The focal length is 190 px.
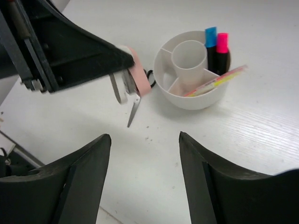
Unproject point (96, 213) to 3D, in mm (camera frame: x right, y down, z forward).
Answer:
(-32, 61, 111)

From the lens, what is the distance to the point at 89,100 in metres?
0.522

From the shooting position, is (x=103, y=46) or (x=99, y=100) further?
(x=99, y=100)

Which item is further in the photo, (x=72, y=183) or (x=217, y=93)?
(x=217, y=93)

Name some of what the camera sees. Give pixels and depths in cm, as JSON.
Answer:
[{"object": "scissors", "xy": [133, 109], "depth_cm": 46.7}]

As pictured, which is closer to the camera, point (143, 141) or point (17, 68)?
point (17, 68)

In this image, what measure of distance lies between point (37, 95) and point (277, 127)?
65.8 cm

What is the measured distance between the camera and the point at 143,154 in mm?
423

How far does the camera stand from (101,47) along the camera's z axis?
17.8 centimetres

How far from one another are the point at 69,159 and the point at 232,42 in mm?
466

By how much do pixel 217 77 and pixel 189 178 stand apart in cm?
25.4

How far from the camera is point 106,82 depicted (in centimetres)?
52.4

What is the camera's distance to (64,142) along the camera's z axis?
1.649ft

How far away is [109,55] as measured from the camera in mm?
183

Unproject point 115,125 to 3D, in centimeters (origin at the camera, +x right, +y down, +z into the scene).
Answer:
(-8.4, 3.3, 46.9)

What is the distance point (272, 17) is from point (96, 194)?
0.528m

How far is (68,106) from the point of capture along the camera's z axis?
0.539 m

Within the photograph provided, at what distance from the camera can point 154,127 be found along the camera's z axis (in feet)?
1.427
